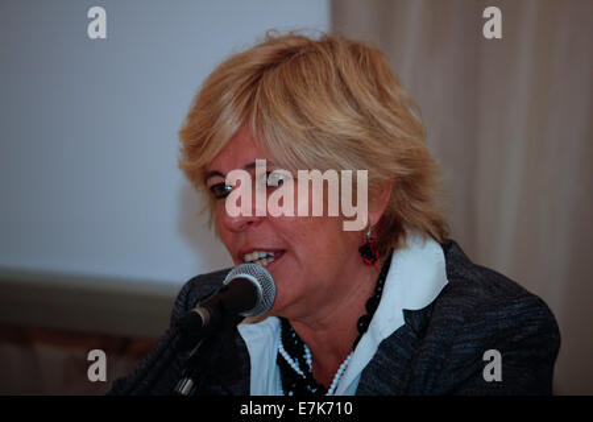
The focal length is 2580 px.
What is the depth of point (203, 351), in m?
1.834
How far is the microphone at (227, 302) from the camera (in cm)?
185.7
